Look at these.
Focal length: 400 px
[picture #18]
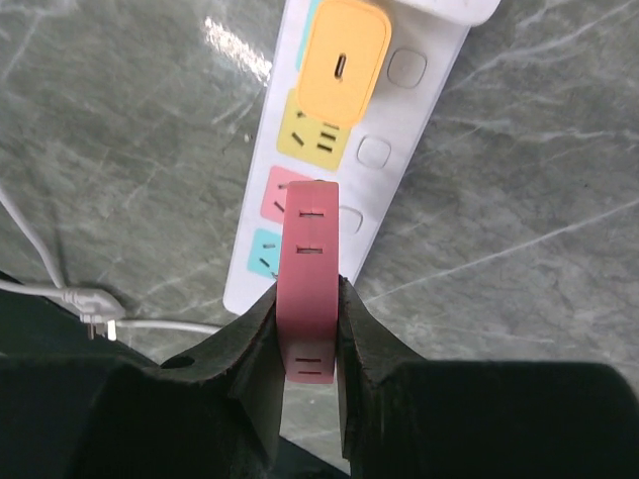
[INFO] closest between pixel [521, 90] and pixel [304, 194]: pixel [304, 194]
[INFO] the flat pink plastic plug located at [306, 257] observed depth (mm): 110
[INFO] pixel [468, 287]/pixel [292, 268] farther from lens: pixel [468, 287]
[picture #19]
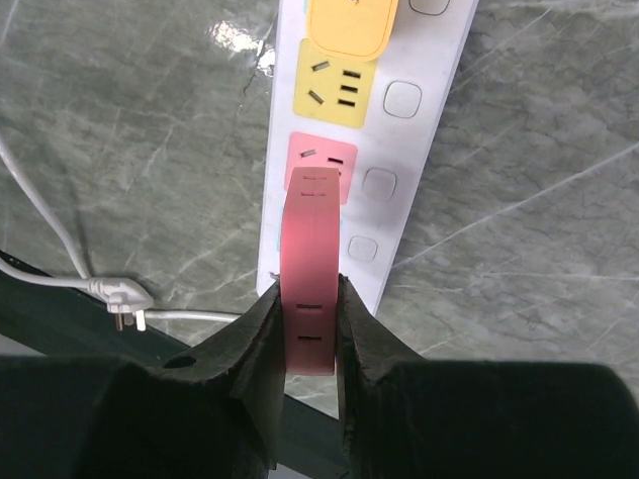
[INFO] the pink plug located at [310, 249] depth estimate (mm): 114
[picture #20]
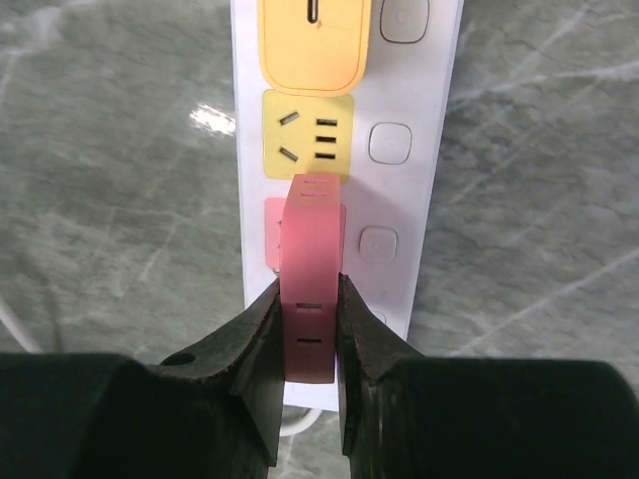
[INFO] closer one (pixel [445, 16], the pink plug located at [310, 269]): pink plug located at [310, 269]
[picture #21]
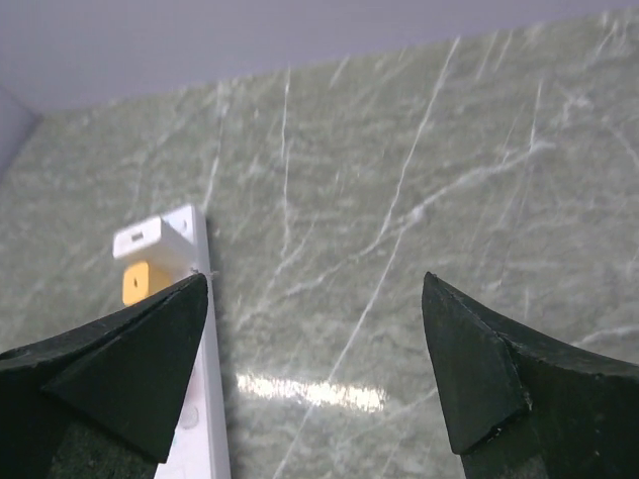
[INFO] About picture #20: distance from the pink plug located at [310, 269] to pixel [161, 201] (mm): 123
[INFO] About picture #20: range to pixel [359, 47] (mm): 101
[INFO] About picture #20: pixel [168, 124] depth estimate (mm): 184
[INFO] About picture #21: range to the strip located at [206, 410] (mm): 335
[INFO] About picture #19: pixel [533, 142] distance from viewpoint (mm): 199
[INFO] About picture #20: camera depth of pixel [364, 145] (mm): 152
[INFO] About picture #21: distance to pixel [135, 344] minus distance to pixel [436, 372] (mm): -32
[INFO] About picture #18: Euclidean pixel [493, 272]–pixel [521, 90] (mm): 113
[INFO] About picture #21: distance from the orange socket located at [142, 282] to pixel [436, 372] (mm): 321
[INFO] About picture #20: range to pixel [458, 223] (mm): 187
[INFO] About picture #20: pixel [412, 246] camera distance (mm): 170
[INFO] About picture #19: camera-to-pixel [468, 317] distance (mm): 273
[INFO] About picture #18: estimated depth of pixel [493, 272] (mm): 254
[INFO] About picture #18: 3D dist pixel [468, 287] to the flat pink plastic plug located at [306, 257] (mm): 186
